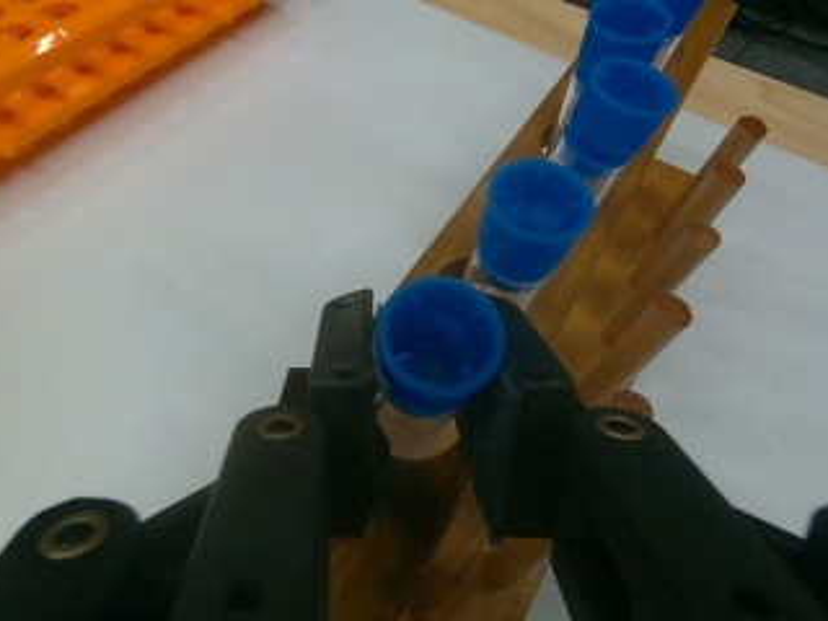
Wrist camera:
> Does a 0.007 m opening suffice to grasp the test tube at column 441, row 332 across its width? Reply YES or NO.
NO.
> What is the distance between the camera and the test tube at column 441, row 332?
85 mm.
